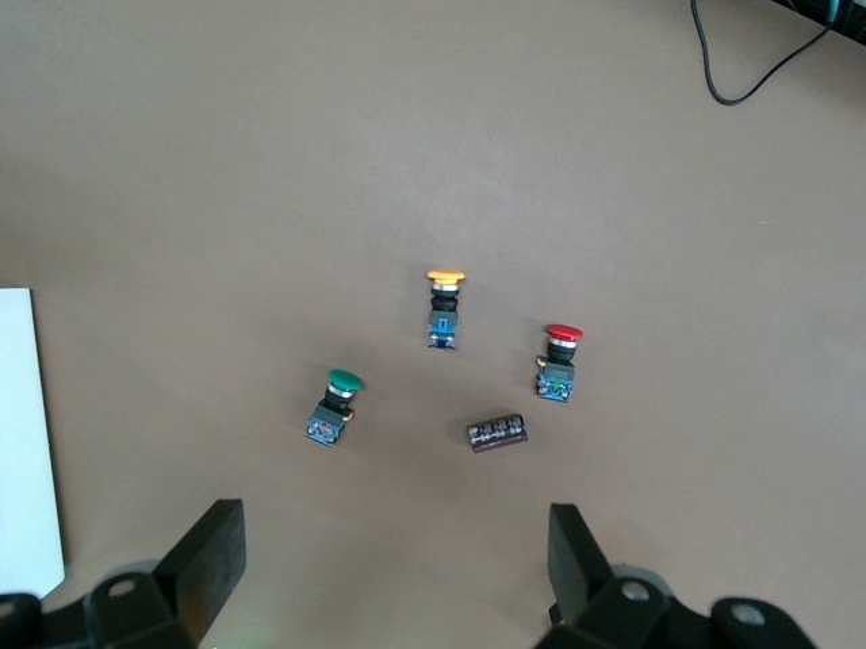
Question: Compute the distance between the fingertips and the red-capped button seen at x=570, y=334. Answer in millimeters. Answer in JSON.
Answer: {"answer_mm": 411}

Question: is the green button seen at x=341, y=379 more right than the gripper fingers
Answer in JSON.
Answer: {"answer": false}

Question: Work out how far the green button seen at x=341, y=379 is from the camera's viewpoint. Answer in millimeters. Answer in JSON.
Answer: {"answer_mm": 561}

